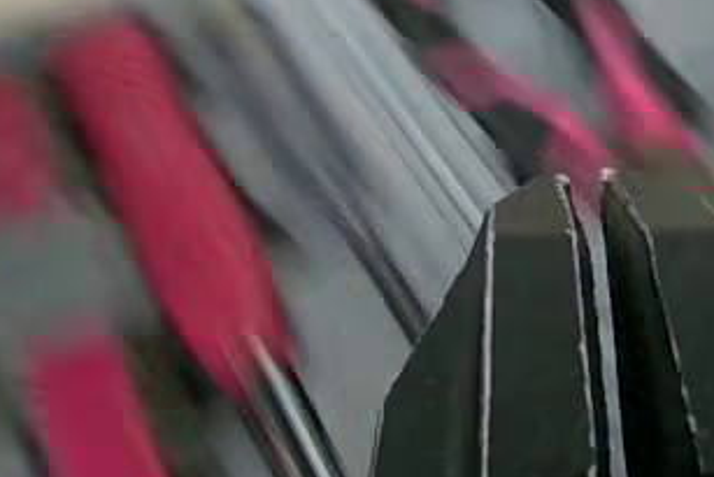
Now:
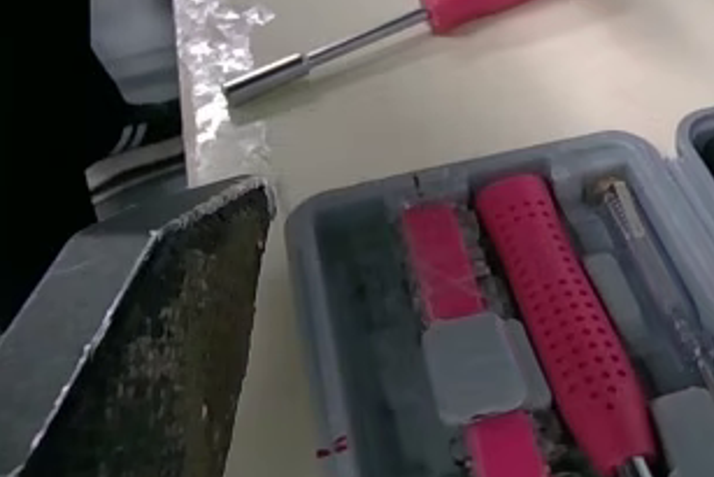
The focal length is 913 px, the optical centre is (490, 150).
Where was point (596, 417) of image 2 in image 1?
[204, 319]
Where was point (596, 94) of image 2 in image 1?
out of view
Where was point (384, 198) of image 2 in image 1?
out of view
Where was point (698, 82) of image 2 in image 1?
out of view
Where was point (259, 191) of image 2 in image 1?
on the gripper
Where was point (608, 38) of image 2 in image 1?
out of view
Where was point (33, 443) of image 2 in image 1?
on the gripper
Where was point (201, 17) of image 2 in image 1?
out of view
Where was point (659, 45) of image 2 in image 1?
out of view
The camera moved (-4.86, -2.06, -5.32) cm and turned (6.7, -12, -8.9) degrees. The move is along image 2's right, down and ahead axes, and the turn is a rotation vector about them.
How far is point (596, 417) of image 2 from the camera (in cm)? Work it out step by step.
Match in image 1: (204, 319)
Lens distortion: small
Without the rotation = (204, 319) rotated by (-6.7, 12, 8.9) degrees = (369, 391)
Disparity in x = 369 - 596 = -227 px
Pixels from centre = 369 - 490 = -121 px
Depth = (focal length * move right - pixels from centre * move ahead) / disparity = (913 * (-4.86) - (-121) * (-5.32)) / (-227) = (-4437.18 - 643.72) / (-227) = -5080.9 / (-227) = 22.4 cm
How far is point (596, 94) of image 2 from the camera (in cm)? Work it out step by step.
Match in image 1: out of view, so can't triangulate
Depth by eye: about 33.6 cm
